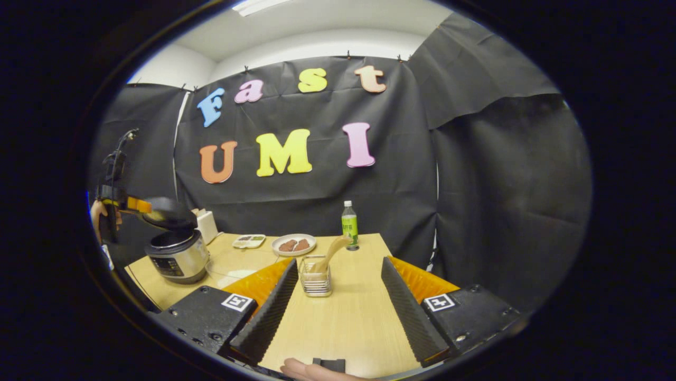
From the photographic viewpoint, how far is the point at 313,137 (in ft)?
3.276

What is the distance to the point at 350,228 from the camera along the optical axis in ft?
2.256

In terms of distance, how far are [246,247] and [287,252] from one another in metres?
0.256

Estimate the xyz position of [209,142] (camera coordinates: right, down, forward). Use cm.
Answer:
(-91.9, -41.9, 88.4)

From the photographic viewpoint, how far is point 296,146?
1004mm

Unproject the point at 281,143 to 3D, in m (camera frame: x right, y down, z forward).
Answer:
(-0.370, -0.374, 0.996)

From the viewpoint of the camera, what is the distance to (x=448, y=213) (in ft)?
2.758

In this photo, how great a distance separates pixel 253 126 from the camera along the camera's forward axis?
95.0 centimetres

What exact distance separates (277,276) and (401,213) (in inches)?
38.51

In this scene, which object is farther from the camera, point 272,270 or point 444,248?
point 444,248

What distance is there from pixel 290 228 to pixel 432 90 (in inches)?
53.45

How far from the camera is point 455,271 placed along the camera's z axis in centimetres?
73.9

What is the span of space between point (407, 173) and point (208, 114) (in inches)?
60.82

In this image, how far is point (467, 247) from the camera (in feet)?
2.203

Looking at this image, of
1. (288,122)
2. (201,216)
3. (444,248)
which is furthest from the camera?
(288,122)

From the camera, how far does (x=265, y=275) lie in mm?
109

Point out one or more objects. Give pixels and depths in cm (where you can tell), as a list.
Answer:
- chopstick holder [315, 283]: 38.1 cm
- rice cooker [177, 256]

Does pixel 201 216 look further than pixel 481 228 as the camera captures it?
Yes
